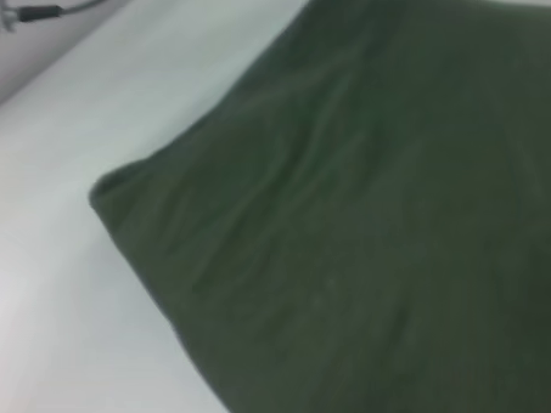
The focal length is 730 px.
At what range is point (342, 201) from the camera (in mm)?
318

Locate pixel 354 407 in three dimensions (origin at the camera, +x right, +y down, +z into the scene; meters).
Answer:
(0.026, 0.066, 0.243)

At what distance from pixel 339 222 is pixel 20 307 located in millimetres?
230

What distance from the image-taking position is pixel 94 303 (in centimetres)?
40.4

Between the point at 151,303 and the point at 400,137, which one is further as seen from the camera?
the point at 151,303

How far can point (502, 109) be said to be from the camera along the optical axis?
299 mm

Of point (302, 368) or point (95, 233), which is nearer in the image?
point (302, 368)

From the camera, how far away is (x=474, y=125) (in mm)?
302

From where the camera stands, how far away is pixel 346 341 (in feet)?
0.861

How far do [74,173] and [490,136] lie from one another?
0.332 meters

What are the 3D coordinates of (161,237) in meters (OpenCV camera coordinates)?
(-0.059, 0.016, 0.381)

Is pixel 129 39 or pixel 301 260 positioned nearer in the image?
pixel 301 260

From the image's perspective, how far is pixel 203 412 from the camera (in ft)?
1.006

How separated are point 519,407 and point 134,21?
603 mm

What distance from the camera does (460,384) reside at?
0.227 meters

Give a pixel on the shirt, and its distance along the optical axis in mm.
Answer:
[428, 218], 280 mm

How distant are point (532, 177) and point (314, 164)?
109mm

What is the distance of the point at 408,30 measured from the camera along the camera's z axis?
0.372m
